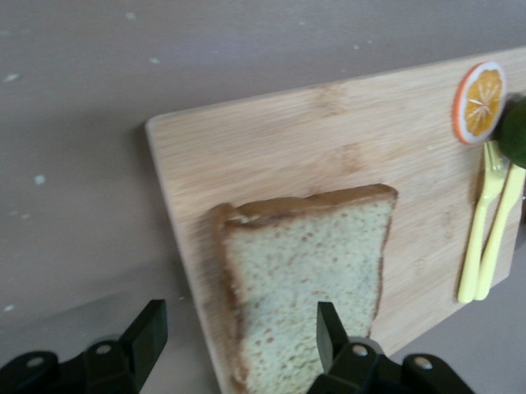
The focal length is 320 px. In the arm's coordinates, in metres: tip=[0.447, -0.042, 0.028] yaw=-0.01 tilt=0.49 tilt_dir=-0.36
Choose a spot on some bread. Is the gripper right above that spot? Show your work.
Bread: pixel (292, 254)
Where the gripper would land: (240, 308)
Gap right in the image: about 0.032 m
Gap up in the image: about 0.025 m
Image right, in the arm's axes = (cos(yaw), sin(yaw)) = (cos(-0.01), sin(-0.01)) = (1.000, -0.010)
Image up, in the arm's axes = (-sin(yaw), cos(yaw)) = (0.010, 1.000)
Move = gap right * image right + gap up * image up = 0.032 * (1.000, -0.010) + 0.025 * (0.010, 1.000) = (0.032, 0.025) m
New position = tip + move = (0.447, -0.042) + (0.032, 0.025) = (0.479, -0.017) m
Distance to move = sqrt(0.032^2 + 0.025^2) = 0.041 m
Lined up (within 0.02 m)? 0.041 >= 0.02, so no
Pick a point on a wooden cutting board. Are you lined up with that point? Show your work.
Wooden cutting board: pixel (376, 129)
Where the gripper would land: (240, 308)
Gap right in the image: about 0.101 m
Gap up in the image: about 0.089 m
Image right, in the arm's axes = (cos(yaw), sin(yaw)) = (cos(-0.01), sin(-0.01)) = (1.000, -0.010)
Image up, in the arm's axes = (-sin(yaw), cos(yaw)) = (0.010, 1.000)
Move = gap right * image right + gap up * image up = 0.101 * (1.000, -0.010) + 0.089 * (0.010, 1.000) = (0.102, 0.088) m
New position = tip + move = (0.447, -0.042) + (0.102, 0.088) = (0.549, 0.046) m
Distance to move = sqrt(0.102^2 + 0.088^2) = 0.135 m
Lined up (within 0.02 m)? 0.135 >= 0.02, so no
